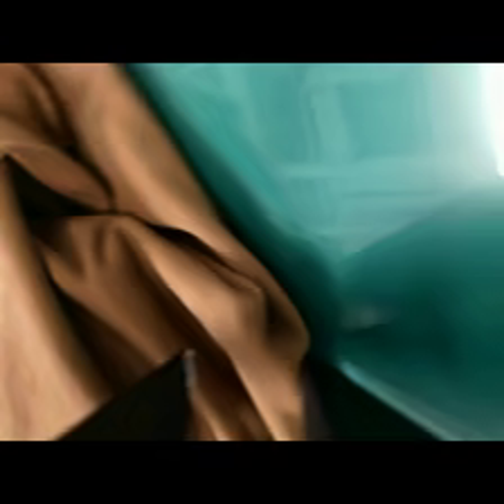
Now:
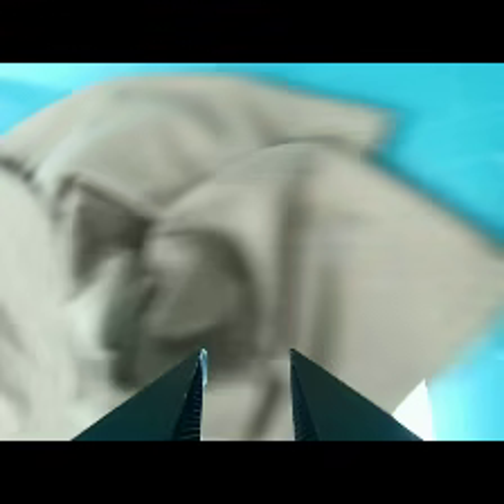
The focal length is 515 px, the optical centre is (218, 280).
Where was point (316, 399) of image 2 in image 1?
on the gripper
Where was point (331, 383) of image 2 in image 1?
on the gripper
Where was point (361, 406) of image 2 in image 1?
on the gripper
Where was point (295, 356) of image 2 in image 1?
on the gripper
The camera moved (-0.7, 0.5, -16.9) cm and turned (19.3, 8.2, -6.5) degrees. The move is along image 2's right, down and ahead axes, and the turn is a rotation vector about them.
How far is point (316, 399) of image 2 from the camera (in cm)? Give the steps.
Match in image 1: it moves with the camera, so can't triangulate
Depth by eye ≈ 15.1 cm
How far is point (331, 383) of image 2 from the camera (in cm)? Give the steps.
Match in image 1: it moves with the camera, so can't triangulate
Depth by eye ≈ 16.1 cm
